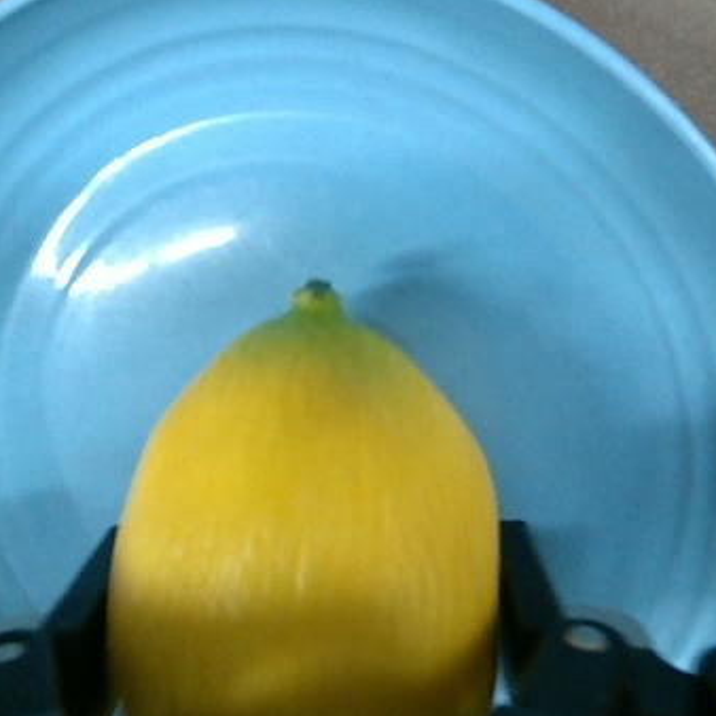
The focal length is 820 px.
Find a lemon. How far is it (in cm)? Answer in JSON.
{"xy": [306, 577], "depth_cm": 10.3}
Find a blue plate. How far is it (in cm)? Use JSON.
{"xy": [191, 123], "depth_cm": 15.5}
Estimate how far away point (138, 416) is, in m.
0.168
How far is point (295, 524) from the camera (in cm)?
10.6
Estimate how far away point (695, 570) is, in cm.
14.5
